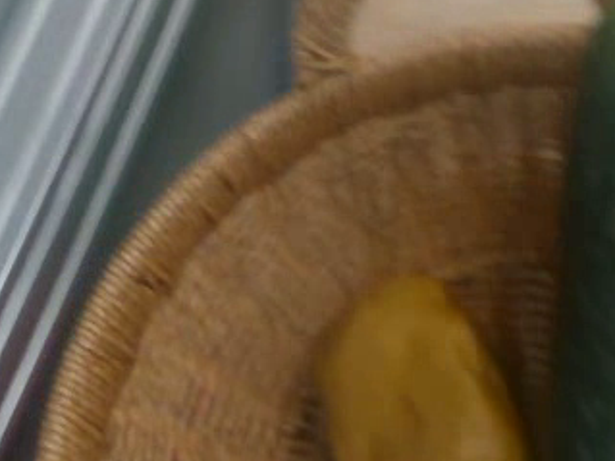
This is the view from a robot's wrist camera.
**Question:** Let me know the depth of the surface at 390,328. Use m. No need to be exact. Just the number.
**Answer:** 0.35

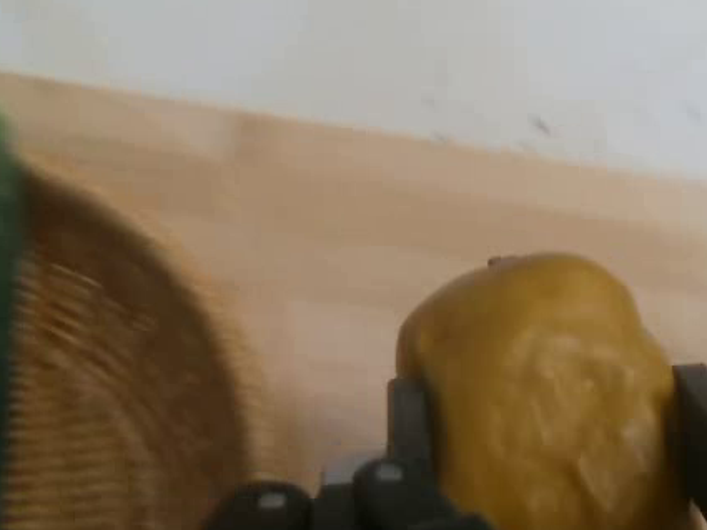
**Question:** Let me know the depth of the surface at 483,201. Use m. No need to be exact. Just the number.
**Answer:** 0.40

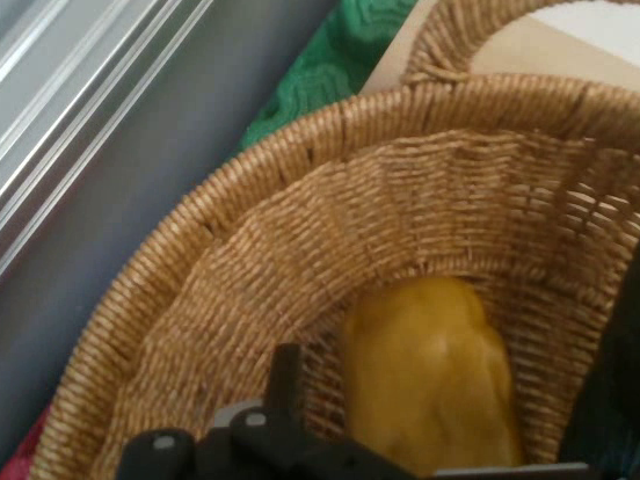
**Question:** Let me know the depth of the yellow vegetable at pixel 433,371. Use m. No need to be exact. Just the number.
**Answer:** 0.22

